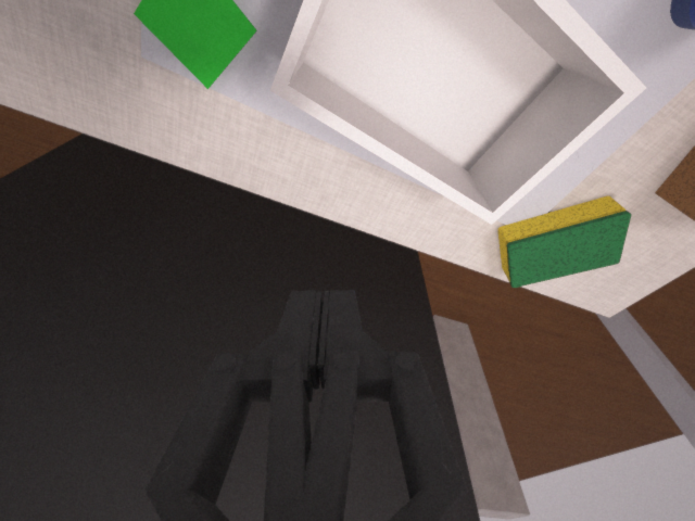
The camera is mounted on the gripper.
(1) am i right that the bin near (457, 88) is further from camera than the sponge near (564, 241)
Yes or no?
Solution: No.
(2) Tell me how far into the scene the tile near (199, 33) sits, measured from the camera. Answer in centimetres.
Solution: Around 20.1 centimeters.
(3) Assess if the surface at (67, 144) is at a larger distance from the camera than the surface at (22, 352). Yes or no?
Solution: Yes.
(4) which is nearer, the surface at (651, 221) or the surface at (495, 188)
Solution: The surface at (495, 188).
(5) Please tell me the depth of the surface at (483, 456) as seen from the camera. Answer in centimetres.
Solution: Around 133.5 centimeters.
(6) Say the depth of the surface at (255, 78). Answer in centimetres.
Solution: Around 22.1 centimeters.
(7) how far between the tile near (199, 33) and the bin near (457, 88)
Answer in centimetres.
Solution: Around 18.2 centimeters.
